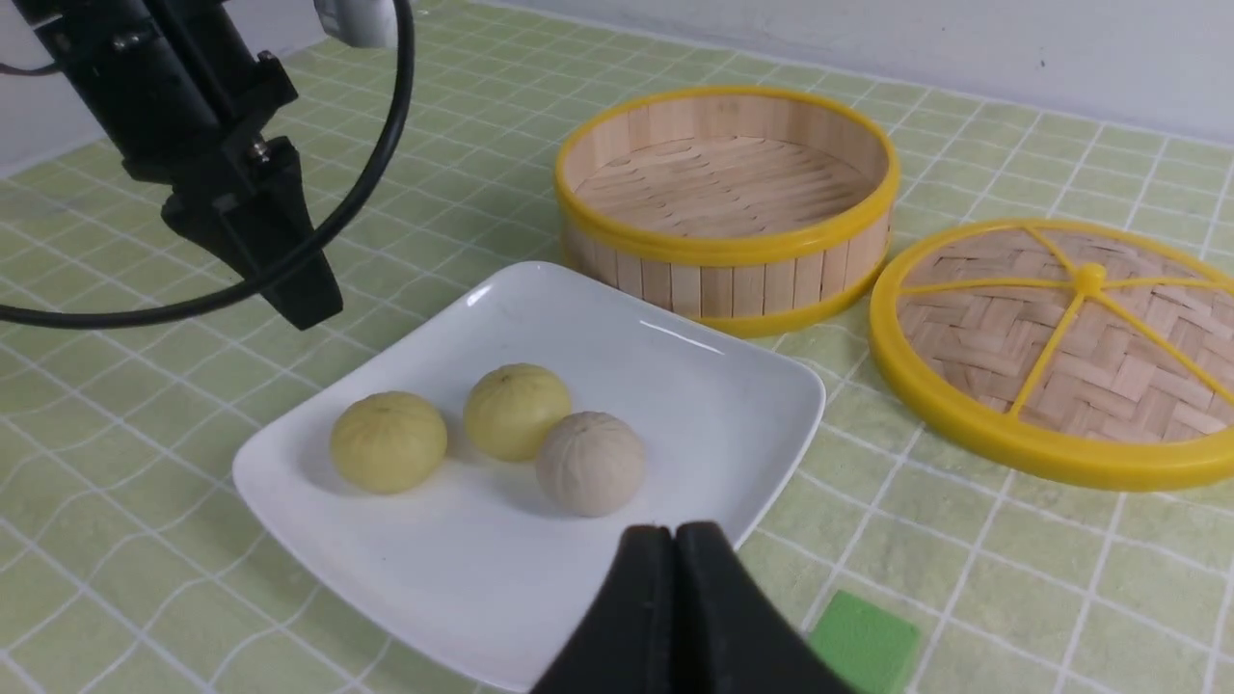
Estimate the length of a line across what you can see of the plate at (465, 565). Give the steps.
Physical size ≈ 24.4 cm
Opposite edges: (340, 597), (725, 334)
Size in pixels = √((725 - 340)² + (597 - 334)²) = 466 px
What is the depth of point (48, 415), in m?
0.508
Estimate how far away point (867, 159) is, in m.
0.583
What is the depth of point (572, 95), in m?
0.819
